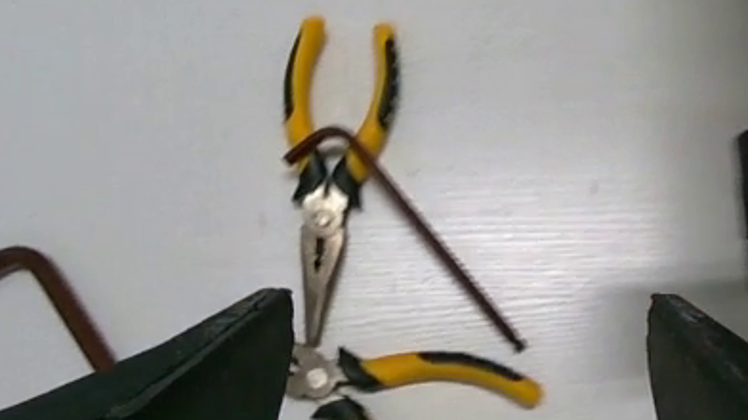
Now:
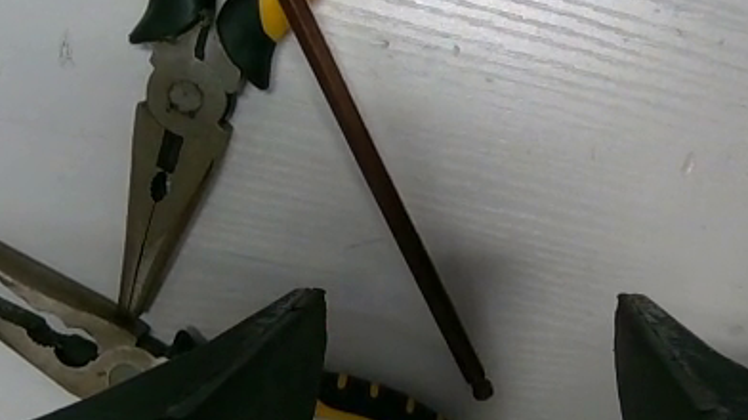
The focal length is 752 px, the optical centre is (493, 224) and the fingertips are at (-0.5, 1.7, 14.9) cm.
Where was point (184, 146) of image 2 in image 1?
[325, 242]
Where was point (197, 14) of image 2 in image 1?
[321, 178]
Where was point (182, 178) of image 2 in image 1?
[327, 259]
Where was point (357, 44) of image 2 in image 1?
[402, 175]
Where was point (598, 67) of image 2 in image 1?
[527, 154]
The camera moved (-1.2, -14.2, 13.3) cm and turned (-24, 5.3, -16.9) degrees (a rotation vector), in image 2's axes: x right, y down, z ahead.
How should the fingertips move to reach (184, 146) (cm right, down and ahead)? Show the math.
Same point in image 1: (325, 242)
Lens distortion: small
Corrected for the turn = (325, 242) rotated by (24, -5.3, 16.9) degrees = (282, -159)
Disparity in y = -159 - 146 = -305 px
Pixels from centre = -159 - 224 = -383 px
Depth = (focal length * move down - pixels from centre * move ahead) / disparity = (752 * (-14.2) - (-383) * 13.3) / (-305) = (-10678.4 - (-5093.9)) / (-305) = -5584.5 / (-305) = 18.3 cm
Right of the camera = (x - centre x) * depth / focal length = (184 - 493) * 18.3 / 752 = -7.5 cm
Down from the camera = (y - centre y) * depth / focal length = (146 - 224) * 18.3 / 752 = -1.9 cm
Offset = (right, down, depth) - fingertips = (-7.5, -1.9, 18.3) - (-0.5, 1.7, 14.9) = (-7.0, -3.6, 3.4) cm
Between the fingers? no
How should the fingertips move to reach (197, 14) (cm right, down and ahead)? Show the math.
Same point in image 1: (321, 178)
Lens distortion: small
Corrected for the turn = (321, 178) rotated by (24, -5.3, 16.9) degrees = (292, -241)
Disparity in y = -241 - 14 = -255 px
Pixels from centre = -241 - 224 = -465 px
Depth = (focal length * move down - pixels from centre * move ahead) / disparity = (752 * (-14.2) - (-465) * 13.3) / (-255) = (-10678.4 - (-6184.5)) / (-255) = -4493.9 / (-255) = 17.6 cm
Right of the camera = (x - centre x) * depth / focal length = (197 - 493) * 17.6 / 752 = -6.9 cm
Down from the camera = (y - centre y) * depth / focal length = (14 - 224) * 17.6 / 752 = -4.9 cm
Offset = (right, down, depth) - fingertips = (-6.9, -4.9, 17.6) - (-0.5, 1.7, 14.9) = (-6.4, -6.6, 2.7) cm
Between the fingers? no
